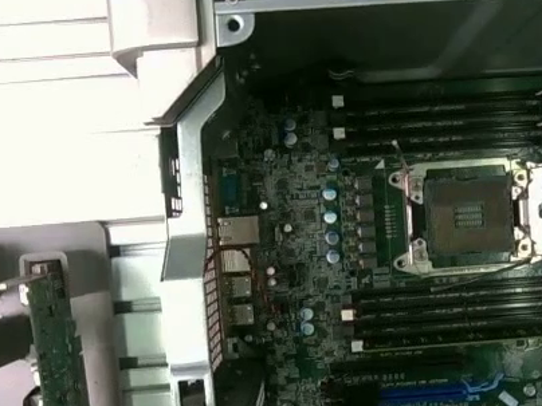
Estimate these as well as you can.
- far object the spot at (196, 91) vs the spot at (10, 60): the spot at (10, 60)
- camera range to the spot at (235, 248): 32.5 cm
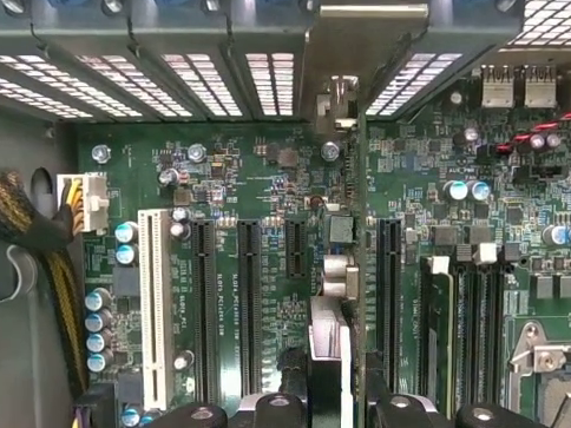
- far object the spot at (533, 330) vs the spot at (0, 405): the spot at (533, 330)
- camera range to the spot at (90, 405): 19.0 cm
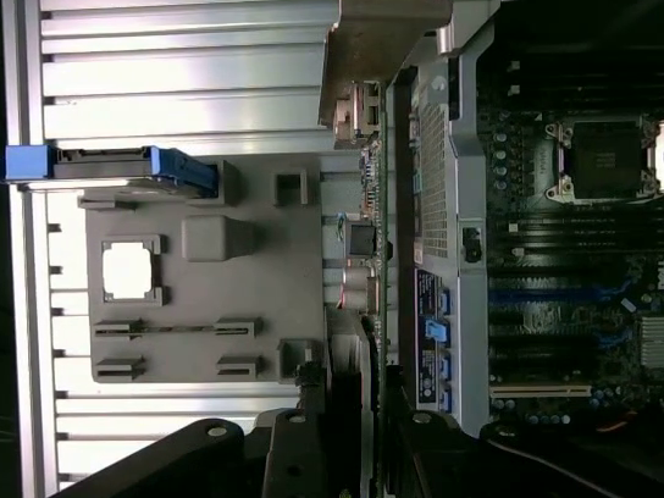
- camera range to the spot at (314, 432): 10.3 cm
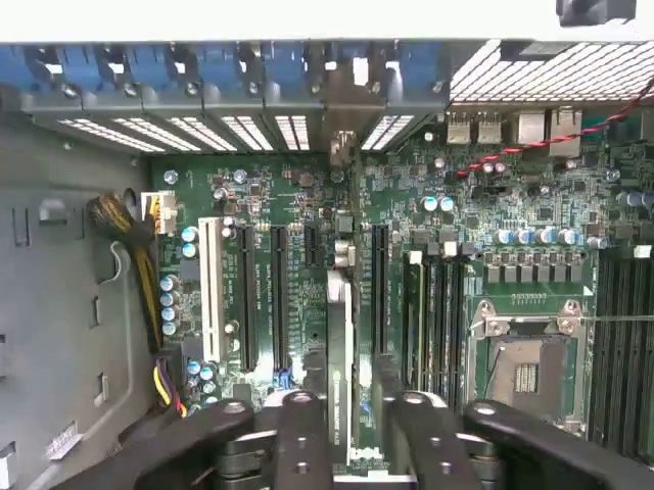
- camera range to the spot at (270, 339): 25.1 cm
